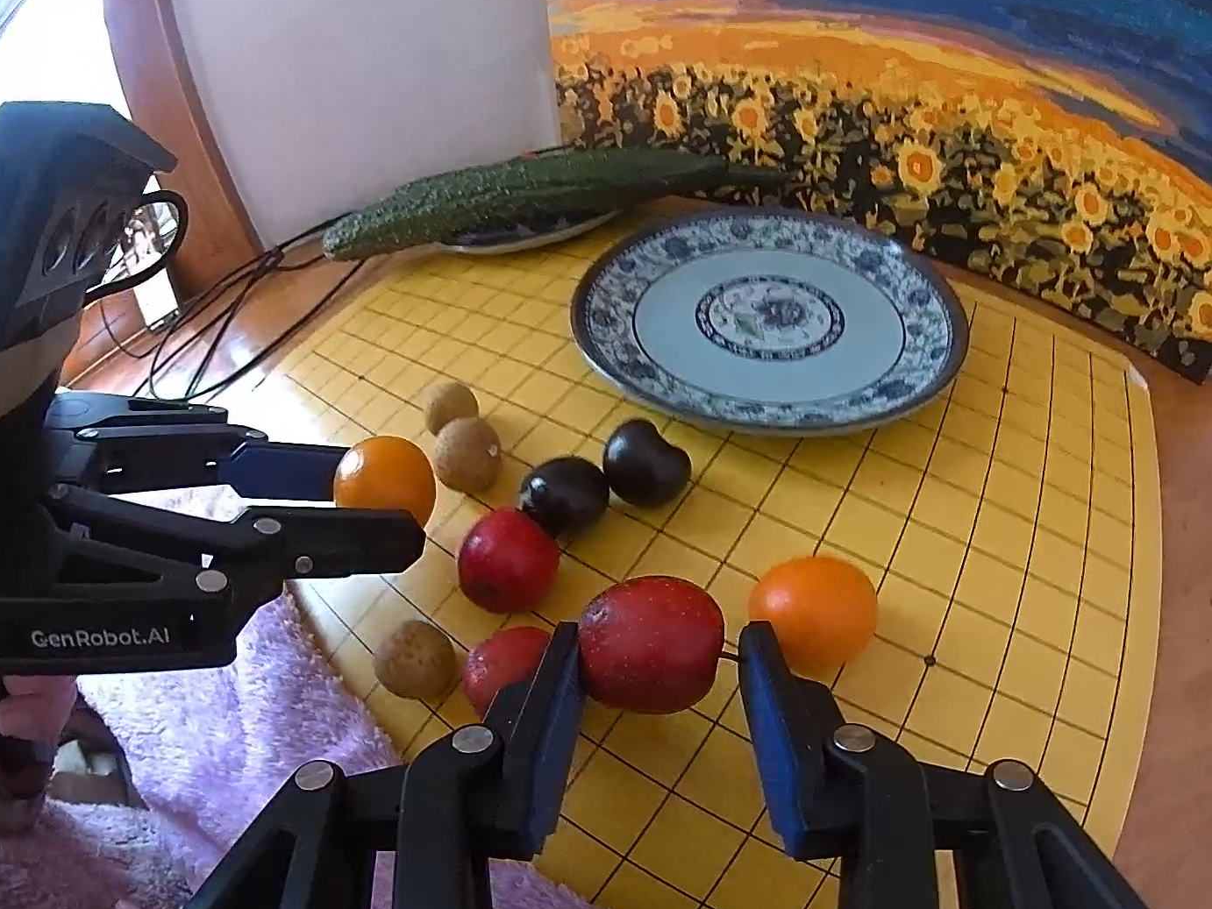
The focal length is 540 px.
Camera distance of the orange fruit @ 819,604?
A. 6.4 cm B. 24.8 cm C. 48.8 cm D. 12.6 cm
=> D
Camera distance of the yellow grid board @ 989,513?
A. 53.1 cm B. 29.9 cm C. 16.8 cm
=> C
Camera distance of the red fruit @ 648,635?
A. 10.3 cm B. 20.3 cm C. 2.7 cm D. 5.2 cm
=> A
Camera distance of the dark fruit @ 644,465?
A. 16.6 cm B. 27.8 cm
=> A
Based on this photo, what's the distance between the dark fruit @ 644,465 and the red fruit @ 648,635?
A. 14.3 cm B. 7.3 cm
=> B
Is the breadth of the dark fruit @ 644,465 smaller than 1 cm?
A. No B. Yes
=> A
